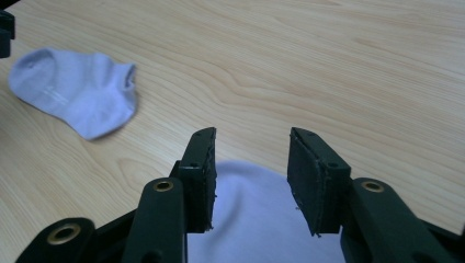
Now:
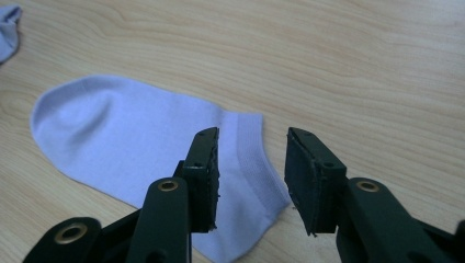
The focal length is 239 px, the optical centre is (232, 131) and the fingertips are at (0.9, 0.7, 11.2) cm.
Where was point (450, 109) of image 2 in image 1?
out of view
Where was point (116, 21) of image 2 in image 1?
[230, 85]
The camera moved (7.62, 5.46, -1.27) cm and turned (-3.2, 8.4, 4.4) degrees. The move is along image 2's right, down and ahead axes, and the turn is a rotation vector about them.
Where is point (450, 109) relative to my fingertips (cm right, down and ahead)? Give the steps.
Match in image 1: out of view, so can't triangulate
Depth ≈ 16.1 cm
Right of the camera = (x − centre x) × depth ÷ focal length = (450 − 232) × 16.1 ÷ 239 = 14.7 cm
Down from the camera = (y − centre y) × depth ÷ focal length = (109 − 131) × 16.1 ÷ 239 = -1.5 cm
Offset = (right, down, depth) − fingertips = (14.7, -1.5, 16.1) − (0.9, 0.7, 11.2) = (13.8, -2.2, 4.9) cm
Between the fingers? no
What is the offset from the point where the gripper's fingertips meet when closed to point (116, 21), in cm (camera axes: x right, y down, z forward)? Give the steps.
Match in image 1: (230, 85)
Lens distortion: small
Corrected for the turn = (230, 85) rotated by (3.2, -8.4, -4.4) degrees = (190, 72)
Disparity in x = 190 − 116 = 74 px
Pixels from centre = 190 − 232 = -42 px
Depth = (focal length × move right − pixels from centre × move ahead) ÷ disparity = (239 × 7.62 − (-42) × (-1.27)) ÷ 74 = (1821.18 − 53.34) ÷ 74 = 1767.84 ÷ 74 = 23.9 cm
Right of the camera = (x − centre x) × depth ÷ focal length = (116 − 232) × 23.9 ÷ 239 = -11.6 cm
Down from the camera = (y − centre y) × depth ÷ focal length = (21 − 131) × 23.9 ÷ 239 = -11.0 cm
Offset = (right, down, depth) − fingertips = (-11.6, -11.0, 23.9) − (0.9, 0.7, 11.2) = (-12.5, -11.7, 12.7) cm
Between the fingers? no
